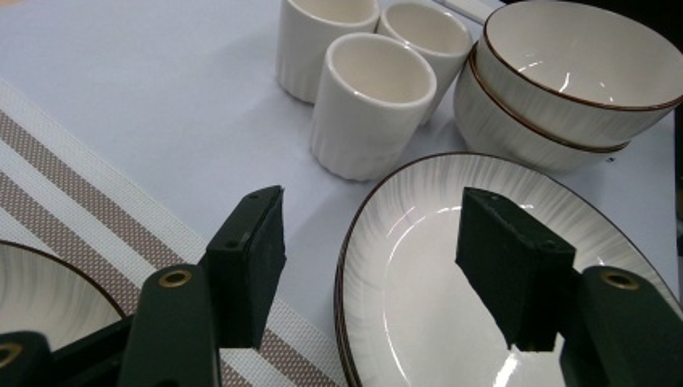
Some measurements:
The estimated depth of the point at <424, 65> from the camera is 20.0 cm.
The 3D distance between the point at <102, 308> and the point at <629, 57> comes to 32.6 cm.
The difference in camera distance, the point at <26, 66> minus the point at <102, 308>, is 9.1 cm.
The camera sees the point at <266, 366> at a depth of 15.8 cm.
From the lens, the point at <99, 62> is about 23.8 cm away.
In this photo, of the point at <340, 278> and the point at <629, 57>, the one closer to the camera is the point at <340, 278>.
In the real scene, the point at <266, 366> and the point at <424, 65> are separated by 17.8 cm, point to point.
